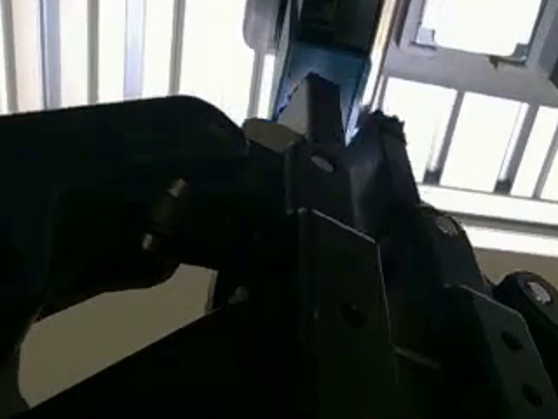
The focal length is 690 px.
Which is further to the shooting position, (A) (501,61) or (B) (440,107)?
(B) (440,107)

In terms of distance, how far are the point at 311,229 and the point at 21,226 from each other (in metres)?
0.035

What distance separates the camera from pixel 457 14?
29.3cm

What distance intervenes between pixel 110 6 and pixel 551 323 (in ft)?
0.894

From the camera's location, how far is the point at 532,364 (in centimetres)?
8.7

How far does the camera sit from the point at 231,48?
33.0 centimetres

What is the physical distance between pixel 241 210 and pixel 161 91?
25.6cm

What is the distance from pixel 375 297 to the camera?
85mm

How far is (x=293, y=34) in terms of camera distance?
6.50 inches

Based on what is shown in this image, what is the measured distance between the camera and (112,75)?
341 millimetres

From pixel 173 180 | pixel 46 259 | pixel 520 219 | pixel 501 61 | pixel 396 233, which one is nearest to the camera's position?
pixel 46 259

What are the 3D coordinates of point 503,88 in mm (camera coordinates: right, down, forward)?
(109, -59, 326)

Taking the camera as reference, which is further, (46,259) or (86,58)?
(86,58)

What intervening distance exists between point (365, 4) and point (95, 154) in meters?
0.094

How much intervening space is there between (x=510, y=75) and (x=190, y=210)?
262 millimetres

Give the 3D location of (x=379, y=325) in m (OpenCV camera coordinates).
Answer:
(0.012, 0.013, 0.080)

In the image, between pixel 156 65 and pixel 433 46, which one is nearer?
pixel 433 46

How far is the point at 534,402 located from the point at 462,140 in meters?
0.284

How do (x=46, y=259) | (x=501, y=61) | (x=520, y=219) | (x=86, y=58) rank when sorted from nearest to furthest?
(x=46, y=259), (x=501, y=61), (x=86, y=58), (x=520, y=219)

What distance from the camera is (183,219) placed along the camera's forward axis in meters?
0.098

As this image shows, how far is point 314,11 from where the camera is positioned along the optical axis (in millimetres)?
163

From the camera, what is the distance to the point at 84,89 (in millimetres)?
345

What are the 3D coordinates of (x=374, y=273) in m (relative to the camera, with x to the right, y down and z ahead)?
(0.012, 0.008, 0.089)
